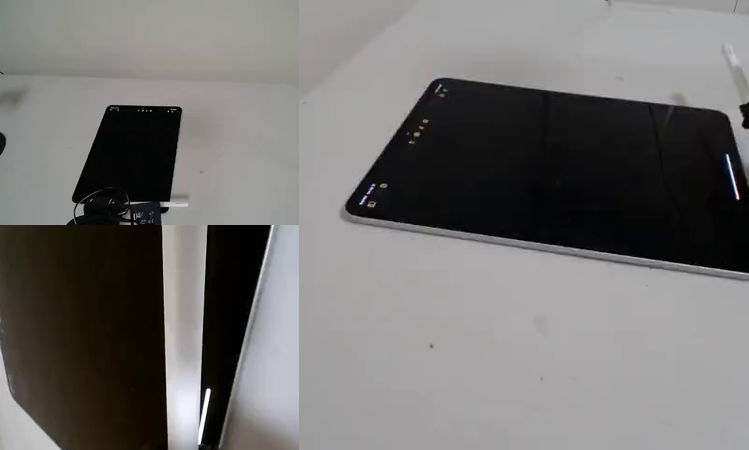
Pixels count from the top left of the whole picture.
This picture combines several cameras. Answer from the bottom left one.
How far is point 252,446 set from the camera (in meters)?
0.100

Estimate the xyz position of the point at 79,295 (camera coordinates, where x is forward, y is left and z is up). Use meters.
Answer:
(0.139, 0.042, 0.025)

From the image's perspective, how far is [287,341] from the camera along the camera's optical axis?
0.276 ft

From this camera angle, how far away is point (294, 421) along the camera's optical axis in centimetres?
8.7

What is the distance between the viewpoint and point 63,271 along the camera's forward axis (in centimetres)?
14.6

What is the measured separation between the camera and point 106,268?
11.8cm

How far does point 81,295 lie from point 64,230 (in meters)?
0.037

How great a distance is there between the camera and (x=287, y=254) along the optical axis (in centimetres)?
8.0

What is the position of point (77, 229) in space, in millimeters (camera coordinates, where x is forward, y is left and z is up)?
(128, 39, 57)

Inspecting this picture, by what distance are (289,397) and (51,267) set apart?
154 mm

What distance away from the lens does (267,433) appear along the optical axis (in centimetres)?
9.5

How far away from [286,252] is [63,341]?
0.142m

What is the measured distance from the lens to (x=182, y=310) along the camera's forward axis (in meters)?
0.067

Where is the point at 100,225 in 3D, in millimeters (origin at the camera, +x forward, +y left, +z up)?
(114, 23, 53)

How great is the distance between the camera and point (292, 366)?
0.084m
